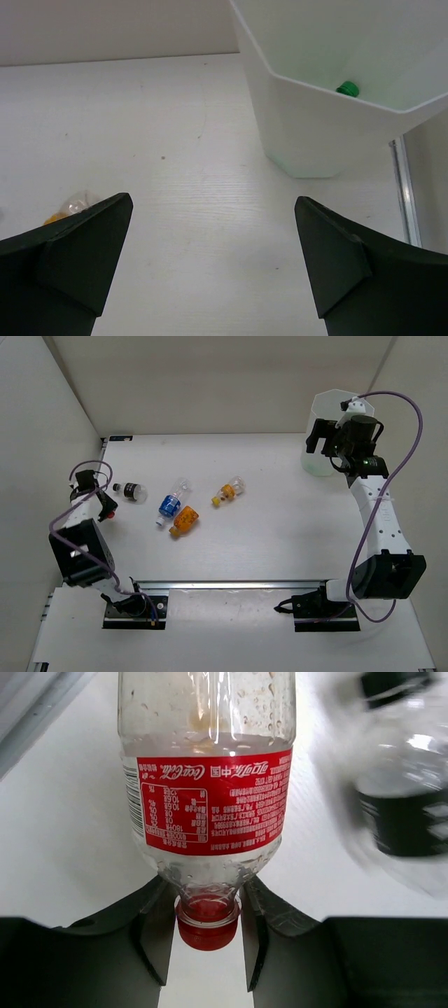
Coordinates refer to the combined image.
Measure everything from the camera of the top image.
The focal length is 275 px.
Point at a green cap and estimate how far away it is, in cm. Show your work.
Pixel: (347, 88)
Opposite edges: (340, 85), (359, 92)
Apparent size = √((359 - 340)² + (92 - 85)²) = 20 px
Actual size ≈ 3.0 cm
Distance from the camera = focal length × actual size / apparent size = 275 × 3.0 / 20 = 41.2 cm
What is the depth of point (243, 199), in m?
0.46
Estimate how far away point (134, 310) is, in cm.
42.7
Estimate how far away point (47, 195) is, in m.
0.51
